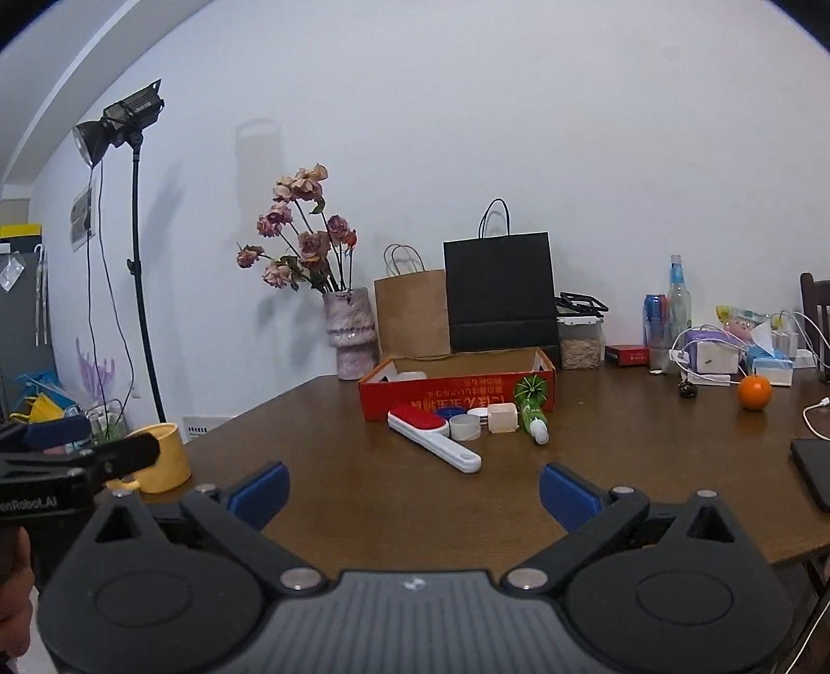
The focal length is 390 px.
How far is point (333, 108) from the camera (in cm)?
95.5
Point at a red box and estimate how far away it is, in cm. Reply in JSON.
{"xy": [621, 354], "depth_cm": 80.3}
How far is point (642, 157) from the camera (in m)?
0.756
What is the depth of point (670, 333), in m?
0.775
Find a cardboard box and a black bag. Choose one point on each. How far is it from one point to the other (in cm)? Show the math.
Cardboard box: at (482, 377), depth ≈ 60.5 cm
Black bag: at (499, 279), depth ≈ 85.2 cm
Difference across the image ≈ 23.7 cm
Depth difference = 85.2 - 60.5 = 24.7 cm
Total distance = sqrt(difference across the image^2 + depth difference^2) = sqrt(23.7^2 + 24.7^2) = 34.2 cm
